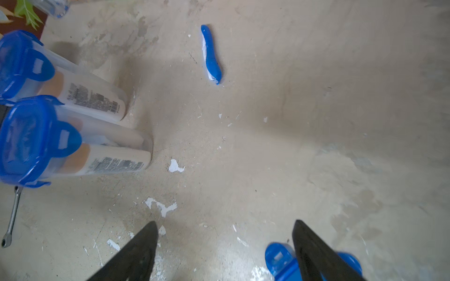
Centering the claw on the blue lid at <38, 148> means moving it 6.8 in left and 0.6 in up.
Along the gripper's pointing direction, the blue lid at <38, 148> lies ahead of the fingertips by 2.5 in.
